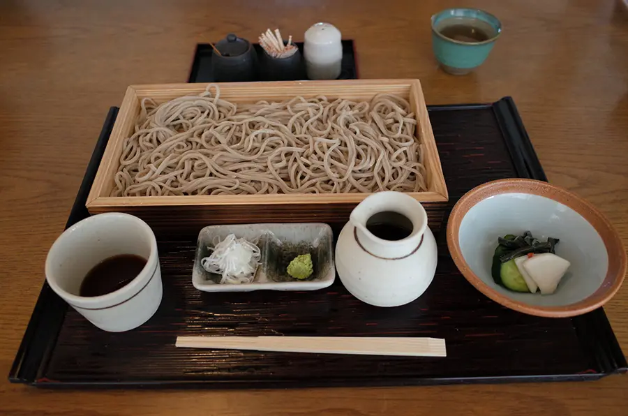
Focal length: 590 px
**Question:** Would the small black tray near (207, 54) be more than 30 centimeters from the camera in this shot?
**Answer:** yes

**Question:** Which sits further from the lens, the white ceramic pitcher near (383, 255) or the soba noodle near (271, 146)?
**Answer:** the soba noodle

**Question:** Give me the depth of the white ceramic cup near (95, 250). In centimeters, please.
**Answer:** around 47.4 centimeters

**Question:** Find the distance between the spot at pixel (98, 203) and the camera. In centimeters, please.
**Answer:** around 49.5 centimeters

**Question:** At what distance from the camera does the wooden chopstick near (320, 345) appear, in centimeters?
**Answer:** around 45.7 centimeters

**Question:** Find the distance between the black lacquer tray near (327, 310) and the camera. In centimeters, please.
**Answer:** around 48.2 centimeters

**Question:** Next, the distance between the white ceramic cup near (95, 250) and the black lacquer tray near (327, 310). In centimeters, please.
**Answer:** around 19.1 centimeters

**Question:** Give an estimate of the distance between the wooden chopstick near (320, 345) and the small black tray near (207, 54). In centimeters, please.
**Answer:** around 44.2 centimeters

